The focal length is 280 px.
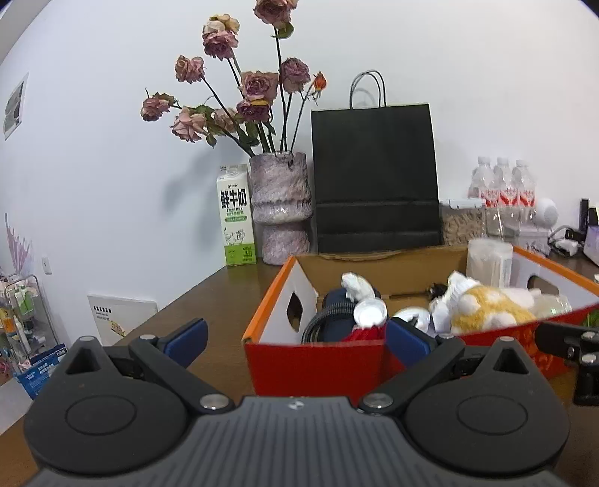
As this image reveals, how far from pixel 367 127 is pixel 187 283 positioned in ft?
2.215

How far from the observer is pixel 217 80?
2.175 feet

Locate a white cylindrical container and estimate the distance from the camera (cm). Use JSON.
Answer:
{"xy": [489, 262], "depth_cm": 29.5}

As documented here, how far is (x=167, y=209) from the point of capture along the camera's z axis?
78.5 cm

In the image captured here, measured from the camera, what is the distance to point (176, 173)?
0.752 m

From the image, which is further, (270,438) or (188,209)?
(188,209)

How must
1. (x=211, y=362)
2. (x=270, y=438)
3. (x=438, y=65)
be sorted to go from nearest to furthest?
(x=270, y=438) < (x=211, y=362) < (x=438, y=65)

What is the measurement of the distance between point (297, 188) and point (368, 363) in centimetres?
47.0

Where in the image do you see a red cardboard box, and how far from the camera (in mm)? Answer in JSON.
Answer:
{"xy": [315, 365], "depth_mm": 165}

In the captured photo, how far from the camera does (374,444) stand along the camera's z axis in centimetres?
4.4

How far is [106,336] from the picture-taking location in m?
0.990

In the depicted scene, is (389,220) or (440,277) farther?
(389,220)

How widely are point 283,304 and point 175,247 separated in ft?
2.145

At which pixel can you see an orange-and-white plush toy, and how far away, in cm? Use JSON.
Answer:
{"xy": [487, 307], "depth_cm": 20.4}

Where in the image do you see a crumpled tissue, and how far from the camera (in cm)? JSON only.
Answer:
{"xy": [356, 284], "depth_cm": 30.0}

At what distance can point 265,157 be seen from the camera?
0.562m

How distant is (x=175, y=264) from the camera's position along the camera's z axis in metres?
0.821

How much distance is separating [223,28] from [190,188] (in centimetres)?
45.8

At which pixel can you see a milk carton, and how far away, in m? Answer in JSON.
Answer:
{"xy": [236, 217], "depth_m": 0.635}

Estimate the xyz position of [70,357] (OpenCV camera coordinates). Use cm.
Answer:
(-7.7, 3.6, 6.6)

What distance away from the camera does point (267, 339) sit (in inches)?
7.73

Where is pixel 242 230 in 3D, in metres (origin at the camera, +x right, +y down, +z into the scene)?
(-0.128, -0.047, 0.641)

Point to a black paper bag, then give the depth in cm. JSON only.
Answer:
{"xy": [374, 180], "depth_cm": 54.4}
